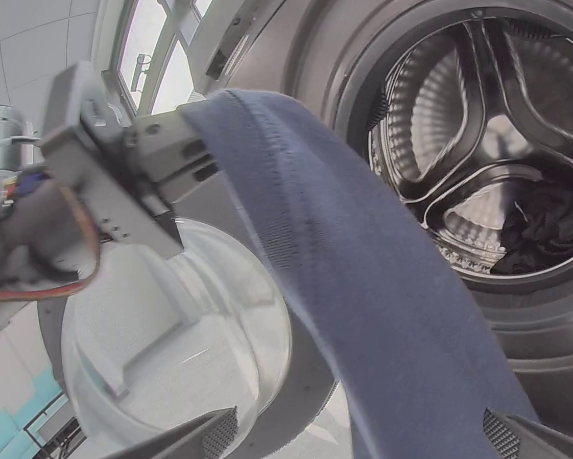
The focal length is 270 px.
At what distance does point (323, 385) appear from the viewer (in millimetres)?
314

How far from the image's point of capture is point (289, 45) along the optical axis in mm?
264

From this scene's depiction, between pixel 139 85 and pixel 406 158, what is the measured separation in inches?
98.90

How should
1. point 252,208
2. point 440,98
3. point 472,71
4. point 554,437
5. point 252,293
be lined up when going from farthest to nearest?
point 440,98, point 472,71, point 252,293, point 252,208, point 554,437

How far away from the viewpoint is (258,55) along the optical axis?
0.30 metres

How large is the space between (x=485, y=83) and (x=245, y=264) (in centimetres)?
46.8

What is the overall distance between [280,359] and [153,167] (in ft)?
0.88

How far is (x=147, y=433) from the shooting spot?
0.29 metres

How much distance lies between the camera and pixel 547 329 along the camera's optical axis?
0.552ft

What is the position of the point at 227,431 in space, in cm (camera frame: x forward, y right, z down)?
(8.9, -2.8, 7.8)

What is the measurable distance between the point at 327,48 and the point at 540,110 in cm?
35.2

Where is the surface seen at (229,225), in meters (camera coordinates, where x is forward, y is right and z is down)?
(0.310, -0.065, -0.006)

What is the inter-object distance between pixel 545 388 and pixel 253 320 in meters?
0.36

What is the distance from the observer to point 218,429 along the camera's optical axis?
8.4 cm

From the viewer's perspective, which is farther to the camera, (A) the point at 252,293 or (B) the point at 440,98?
(B) the point at 440,98

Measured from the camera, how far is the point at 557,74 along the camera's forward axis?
251 mm

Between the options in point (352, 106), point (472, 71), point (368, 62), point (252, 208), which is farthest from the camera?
point (472, 71)

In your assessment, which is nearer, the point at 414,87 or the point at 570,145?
the point at 570,145

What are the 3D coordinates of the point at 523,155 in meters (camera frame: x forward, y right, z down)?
(0.333, 0.386, -0.146)

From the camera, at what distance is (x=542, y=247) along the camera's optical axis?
0.25 meters

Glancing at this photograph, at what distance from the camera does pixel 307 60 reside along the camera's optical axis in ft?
0.87

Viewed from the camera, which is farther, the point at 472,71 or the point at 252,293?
the point at 472,71

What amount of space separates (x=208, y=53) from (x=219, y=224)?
0.24 m
